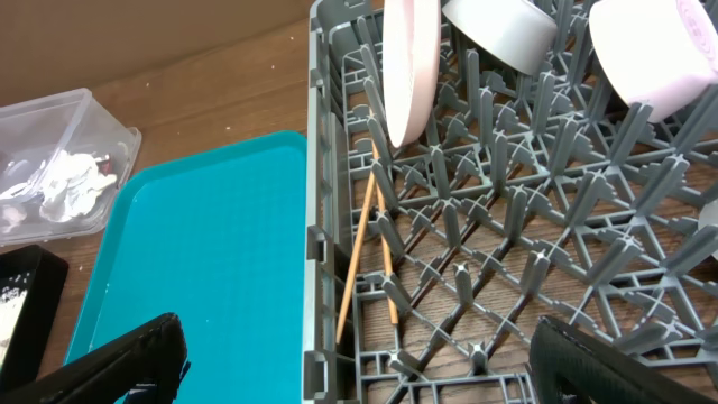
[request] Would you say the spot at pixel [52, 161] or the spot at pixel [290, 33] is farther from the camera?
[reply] the spot at pixel [290, 33]
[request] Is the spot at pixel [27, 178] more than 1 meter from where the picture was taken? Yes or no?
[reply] no
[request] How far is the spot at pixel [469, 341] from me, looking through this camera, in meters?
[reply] 0.307 meters
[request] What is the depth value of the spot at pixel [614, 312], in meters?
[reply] 0.283 meters
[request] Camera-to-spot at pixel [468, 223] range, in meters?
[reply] 0.352 meters
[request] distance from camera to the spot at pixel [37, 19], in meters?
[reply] 0.610 meters
